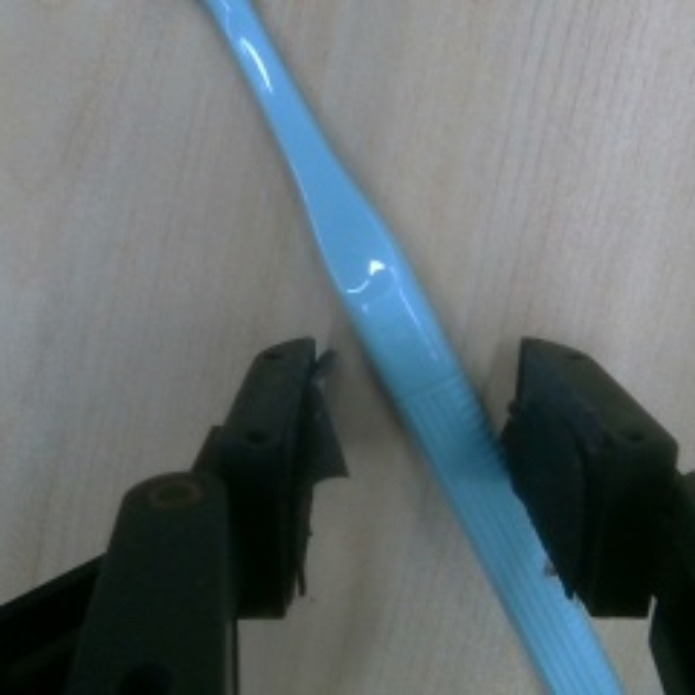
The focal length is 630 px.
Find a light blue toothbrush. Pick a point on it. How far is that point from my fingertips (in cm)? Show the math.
Where the fingertips would meet: at (407, 383), depth ≈ 11.2 cm
Light blue toothbrush: at (366, 262), depth ≈ 10.8 cm
Forward = object depth - fingertip depth = 10.8 - 11.2 = -0.4 cm
Right of the fingertips ≈ -0.7 cm
Down from the fingertips ≈ -2.1 cm
Straight-line distance = √(forward² + right² + down²) = √((-0.4)² + (-0.7)² + (-2.1)²) = 2.2 cm
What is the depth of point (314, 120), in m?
0.104
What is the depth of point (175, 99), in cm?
10.5
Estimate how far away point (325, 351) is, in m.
0.114
